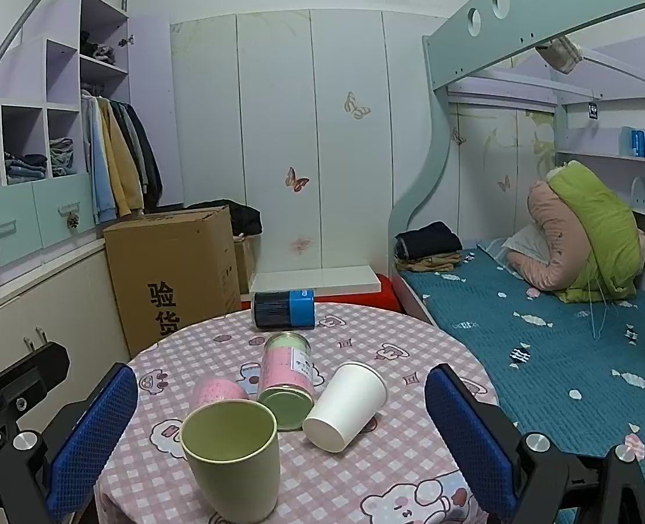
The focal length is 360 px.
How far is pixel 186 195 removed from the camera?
1.850m

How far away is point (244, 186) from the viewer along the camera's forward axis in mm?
1865

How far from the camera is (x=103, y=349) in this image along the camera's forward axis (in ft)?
3.732

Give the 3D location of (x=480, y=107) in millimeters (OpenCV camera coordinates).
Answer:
(926, -872, 1783)

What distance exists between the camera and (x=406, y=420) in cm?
39.5

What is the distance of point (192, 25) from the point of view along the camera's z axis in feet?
5.198

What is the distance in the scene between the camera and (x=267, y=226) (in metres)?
1.930

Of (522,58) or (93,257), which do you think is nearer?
(93,257)

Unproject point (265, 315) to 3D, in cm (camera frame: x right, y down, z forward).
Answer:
(-10.0, 9.5, 62.6)

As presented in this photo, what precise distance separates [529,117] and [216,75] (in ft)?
6.012

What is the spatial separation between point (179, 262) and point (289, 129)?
97.3 cm

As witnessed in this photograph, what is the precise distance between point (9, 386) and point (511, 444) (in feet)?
0.537

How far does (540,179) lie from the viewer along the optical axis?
1.907m

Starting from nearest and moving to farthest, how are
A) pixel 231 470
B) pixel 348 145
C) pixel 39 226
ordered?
pixel 231 470 < pixel 39 226 < pixel 348 145

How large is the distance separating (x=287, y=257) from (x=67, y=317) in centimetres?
122.7

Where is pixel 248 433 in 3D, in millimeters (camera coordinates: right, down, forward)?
(-62, 152, 288)

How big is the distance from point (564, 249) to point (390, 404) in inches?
50.93

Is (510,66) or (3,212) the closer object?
(3,212)

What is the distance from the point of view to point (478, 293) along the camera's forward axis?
144.3cm

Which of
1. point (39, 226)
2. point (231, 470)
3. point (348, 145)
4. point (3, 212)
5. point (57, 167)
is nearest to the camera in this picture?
point (231, 470)

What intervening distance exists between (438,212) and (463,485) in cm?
180.8

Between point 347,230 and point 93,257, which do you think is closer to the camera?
point 93,257

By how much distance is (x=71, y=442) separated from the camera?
6.4cm
